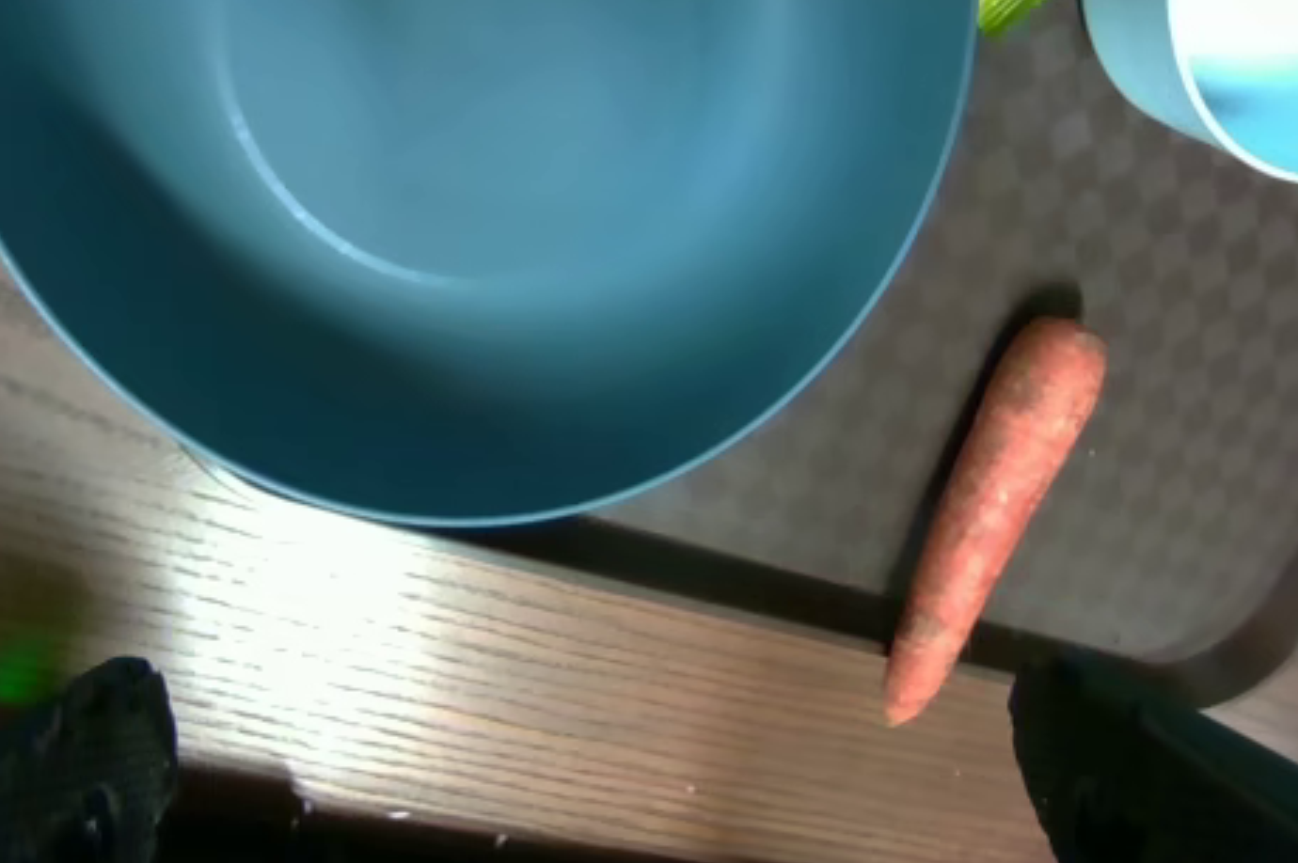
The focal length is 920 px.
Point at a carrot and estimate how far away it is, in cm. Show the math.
Pixel: (1039, 399)
Edge pixels: (883, 711), (1076, 325)
Span in pixels = sqrt((1076 - 883)^2 + (711 - 325)^2) = 432 px
True span ≈ 13.3 cm
Distance = focal length * true span / span in pixels = 920 * 13.3 / 432 = 28.3 cm
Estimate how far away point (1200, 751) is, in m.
0.070
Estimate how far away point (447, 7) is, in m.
0.210
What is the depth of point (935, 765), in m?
0.342
